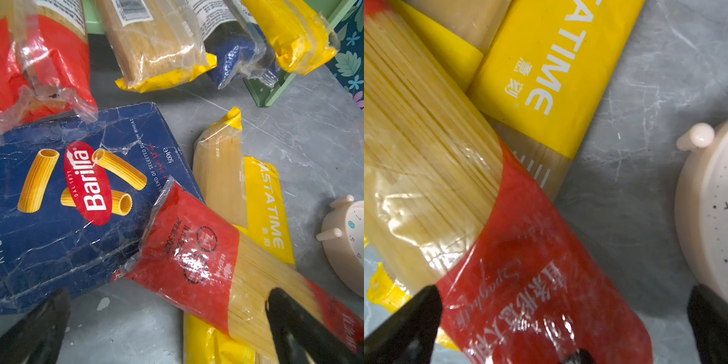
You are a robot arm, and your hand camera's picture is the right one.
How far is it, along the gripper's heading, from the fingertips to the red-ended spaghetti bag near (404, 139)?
about 5 centimetres
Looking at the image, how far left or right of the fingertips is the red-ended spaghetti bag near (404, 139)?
left 7 centimetres
